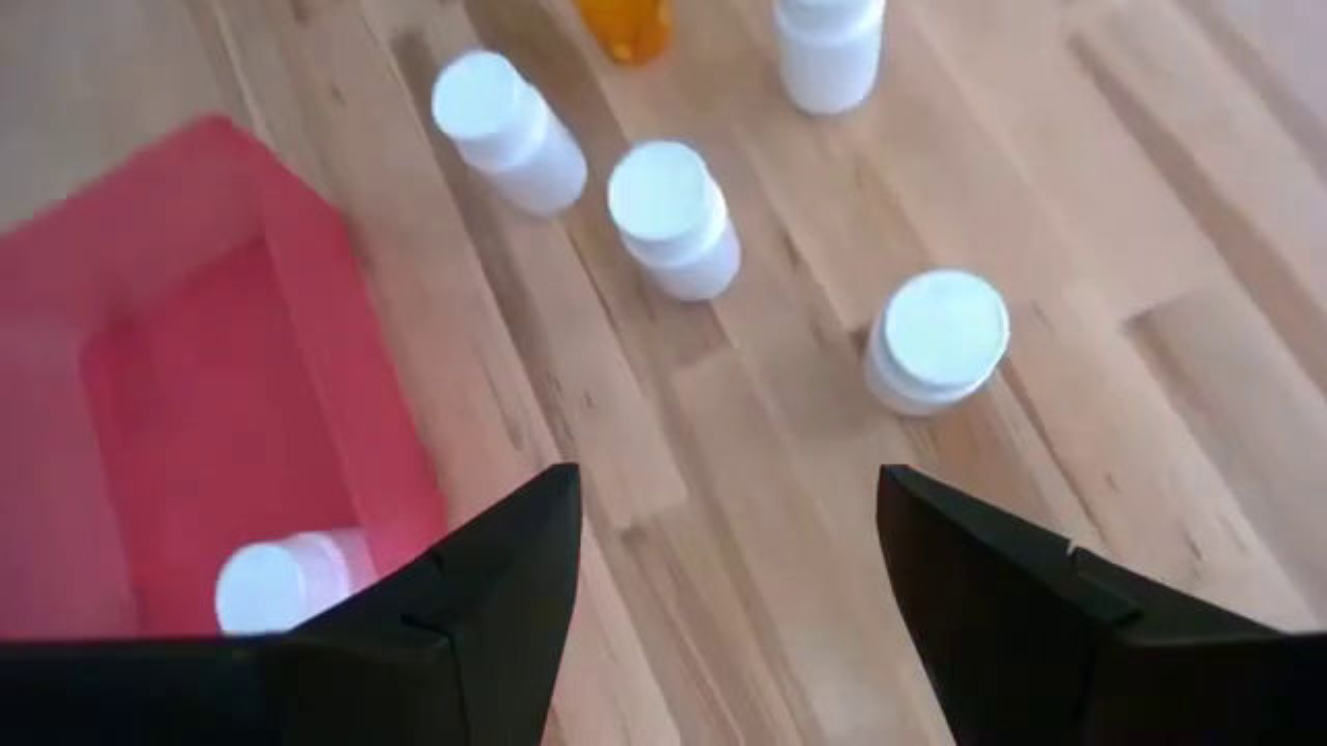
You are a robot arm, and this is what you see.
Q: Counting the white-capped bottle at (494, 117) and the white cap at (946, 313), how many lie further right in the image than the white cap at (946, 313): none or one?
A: none
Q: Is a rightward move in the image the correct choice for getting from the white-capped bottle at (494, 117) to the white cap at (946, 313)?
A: yes
